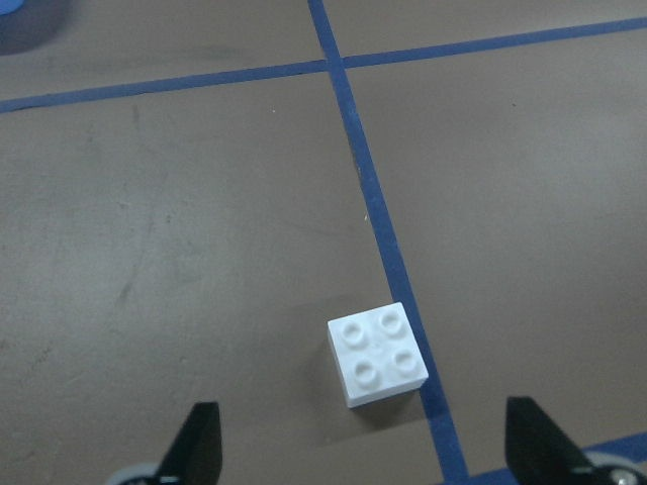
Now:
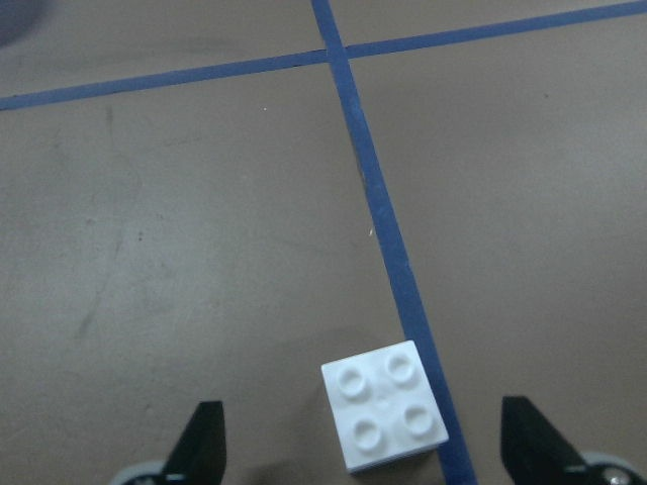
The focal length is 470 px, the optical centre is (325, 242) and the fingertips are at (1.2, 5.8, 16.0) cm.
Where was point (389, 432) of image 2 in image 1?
[382, 370]
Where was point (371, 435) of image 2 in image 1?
[368, 373]
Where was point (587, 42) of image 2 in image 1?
[550, 59]
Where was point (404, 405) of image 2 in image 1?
[394, 351]
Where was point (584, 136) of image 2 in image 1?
[544, 140]
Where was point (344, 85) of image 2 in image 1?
[341, 91]
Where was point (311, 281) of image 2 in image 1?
[316, 257]
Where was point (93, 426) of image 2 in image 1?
[136, 374]
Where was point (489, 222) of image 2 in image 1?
[464, 211]
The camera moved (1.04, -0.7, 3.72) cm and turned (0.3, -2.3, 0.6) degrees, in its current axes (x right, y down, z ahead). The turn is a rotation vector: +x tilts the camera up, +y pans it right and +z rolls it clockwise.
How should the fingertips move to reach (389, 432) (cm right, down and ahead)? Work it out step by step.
Match in image 1: (382, 370)
Lens distortion: small
Without the rotation = (382, 370) rotated by (-0.3, 2.3, -0.6) degrees = (403, 373)
Disparity in y = 373 - 432 = -59 px
Pixels from centre = 373 - 242 = 131 px
Depth = (focal length * move down - pixels from centre * move ahead) / disparity = (470 * (-0.7) - 131 * 3.72) / (-59) = (-329 - 487.32) / (-59) = -816.32 / (-59) = 13.8 cm
Right of the camera = (x - centre x) * depth / focal length = (389 - 325) * 13.8 / 470 = 1.9 cm
Down from the camera = (y - centre y) * depth / focal length = (432 - 242) * 13.8 / 470 = 5.6 cm
Offset = (right, down, depth) - fingertips = (1.9, 5.6, 13.8) - (1.2, 5.8, 16.0) = (0.7, -0.2, -2.2) cm
If I closed now, would that point be between the fingertips? yes
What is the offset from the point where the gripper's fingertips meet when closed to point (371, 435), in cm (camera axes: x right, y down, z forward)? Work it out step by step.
Match in image 1: (368, 373)
Lens distortion: small
Without the rotation = (368, 373) rotated by (-0.3, 2.3, -0.6) degrees = (389, 376)
Disparity in y = 376 - 435 = -59 px
Pixels from centre = 376 - 242 = 134 px
Depth = (focal length * move down - pixels from centre * move ahead) / disparity = (470 * (-0.7) - 134 * 3.72) / (-59) = (-329 - 498.48) / (-59) = -827.48 / (-59) = 14.0 cm
Right of the camera = (x - centre x) * depth / focal length = (371 - 325) * 14.0 / 470 = 1.4 cm
Down from the camera = (y - centre y) * depth / focal length = (435 - 242) * 14.0 / 470 = 5.7 cm
Offset = (right, down, depth) - fingertips = (1.4, 5.7, 14.0) - (1.2, 5.8, 16.0) = (0.2, -0.1, -2.0) cm
If I closed now, would that point be between the fingertips? yes
